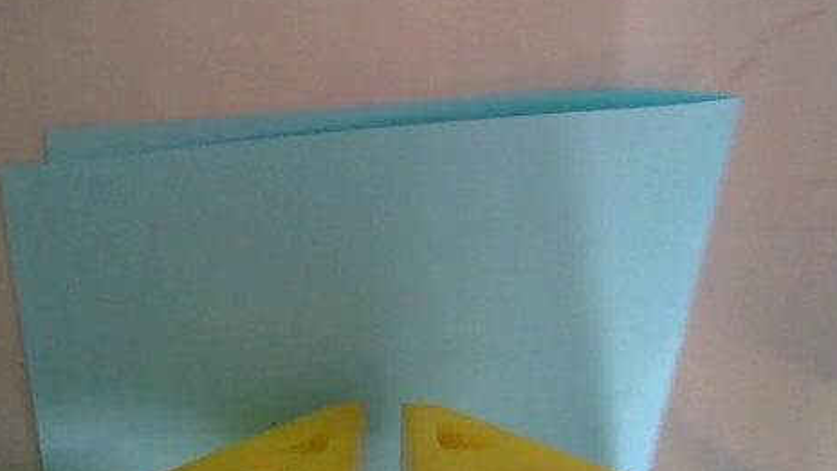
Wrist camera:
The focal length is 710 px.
- For this image, determine the depth of the sheet near (370, 267).
- About 89 millimetres.
- What up/down adjustment of the end effector, in its own frame, centers it on the sheet near (370, 267)?
- 23 millimetres up.
